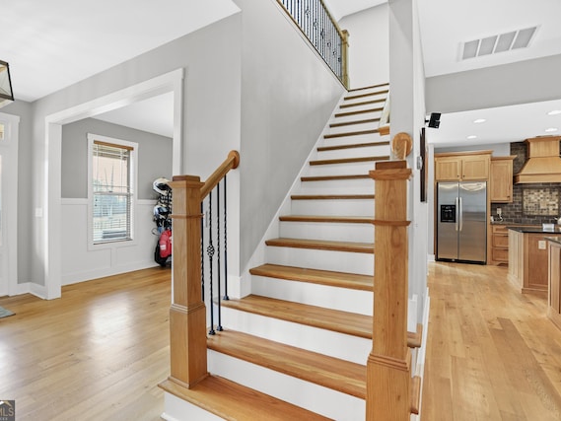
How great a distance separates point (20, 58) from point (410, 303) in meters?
3.97

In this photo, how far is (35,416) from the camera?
1.77 metres

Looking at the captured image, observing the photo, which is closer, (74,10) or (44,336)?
(74,10)

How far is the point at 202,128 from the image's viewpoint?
2.33m

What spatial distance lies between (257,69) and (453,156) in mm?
5991

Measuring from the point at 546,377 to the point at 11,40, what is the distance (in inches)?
200

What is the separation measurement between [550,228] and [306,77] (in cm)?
440

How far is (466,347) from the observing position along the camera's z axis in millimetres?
2900

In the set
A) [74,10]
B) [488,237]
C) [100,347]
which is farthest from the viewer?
[488,237]

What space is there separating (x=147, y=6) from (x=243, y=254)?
1867 millimetres

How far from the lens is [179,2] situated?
2061mm

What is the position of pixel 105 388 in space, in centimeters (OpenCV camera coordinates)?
(-119, 122, 205)

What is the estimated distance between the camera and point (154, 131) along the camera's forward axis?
5799 millimetres

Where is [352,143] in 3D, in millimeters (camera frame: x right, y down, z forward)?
(830, -779, 3616)

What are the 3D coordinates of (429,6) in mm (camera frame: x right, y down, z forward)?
(1325, -1823, 2807)

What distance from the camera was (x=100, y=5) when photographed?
6.90 ft

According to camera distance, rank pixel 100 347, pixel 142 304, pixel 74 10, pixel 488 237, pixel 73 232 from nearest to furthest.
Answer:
pixel 74 10, pixel 100 347, pixel 142 304, pixel 73 232, pixel 488 237

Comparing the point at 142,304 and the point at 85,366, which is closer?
the point at 85,366

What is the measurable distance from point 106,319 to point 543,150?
8.28 m

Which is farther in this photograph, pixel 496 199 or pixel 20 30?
pixel 496 199

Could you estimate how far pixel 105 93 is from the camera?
9.99 ft

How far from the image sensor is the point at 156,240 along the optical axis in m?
6.04

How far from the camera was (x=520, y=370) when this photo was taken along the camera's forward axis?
252 cm
